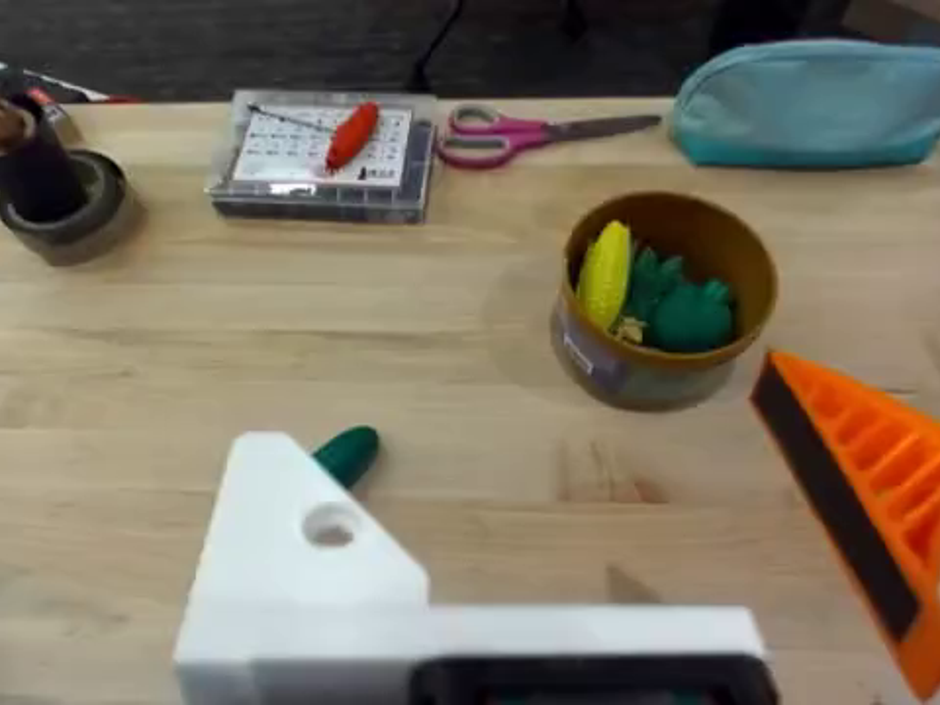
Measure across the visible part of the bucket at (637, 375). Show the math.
Real size ~ 15.6 cm
Edge pixels: (646, 409), (684, 196)
Size in pixels = sqrt((684 - 646)**2 + (409 - 196)**2) = 216 px
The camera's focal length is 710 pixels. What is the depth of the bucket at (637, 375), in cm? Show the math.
Distance from the camera = focal length * real size / size in pixels = 710 * 15.6 / 216 = 51.3 cm
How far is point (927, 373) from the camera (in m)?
0.540
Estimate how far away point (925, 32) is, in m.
1.725
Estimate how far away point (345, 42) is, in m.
2.330
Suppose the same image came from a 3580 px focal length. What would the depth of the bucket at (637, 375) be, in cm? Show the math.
Distance from the camera = focal length * real size / size in pixels = 3580 * 15.6 / 216 = 258.6 cm
